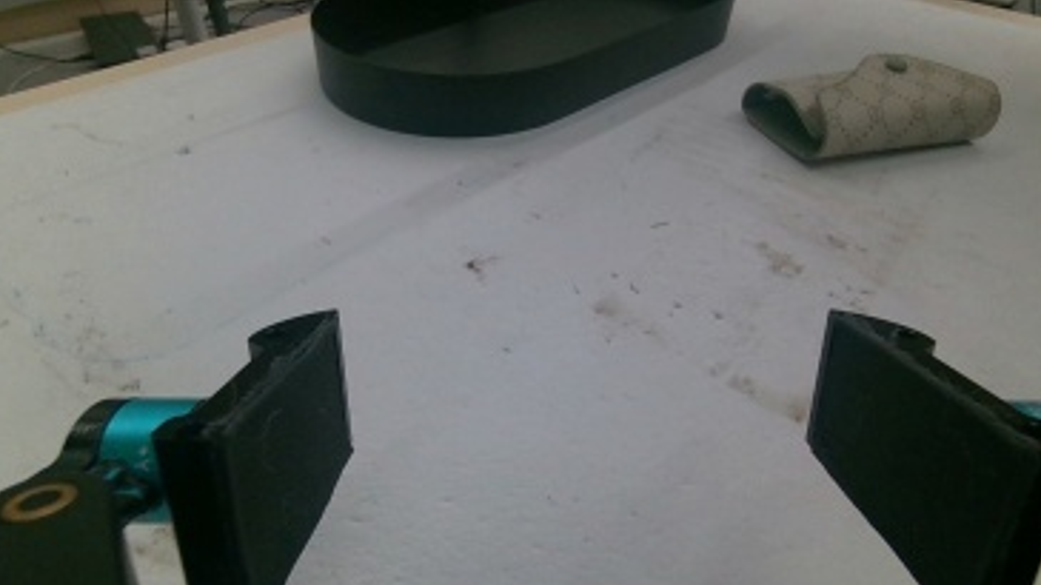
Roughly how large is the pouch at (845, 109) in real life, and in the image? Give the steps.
Real size ~ 12.2 cm
Endpoints: (750, 122), (995, 89)
Size in the image = sqrt((995 - 750)**2 + (122 - 89)**2) = 247 px
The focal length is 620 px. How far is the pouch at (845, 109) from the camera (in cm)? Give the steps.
Distance from the camera = focal length * real size / size in the image = 620 * 12.2 / 247 = 30.6 cm
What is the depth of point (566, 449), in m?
0.17
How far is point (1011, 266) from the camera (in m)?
0.25
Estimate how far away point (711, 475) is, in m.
0.17
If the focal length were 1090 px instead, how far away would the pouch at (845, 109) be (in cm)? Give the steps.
Distance from the camera = focal length * real size / size in the image = 1090 * 12.2 / 247 = 53.8 cm
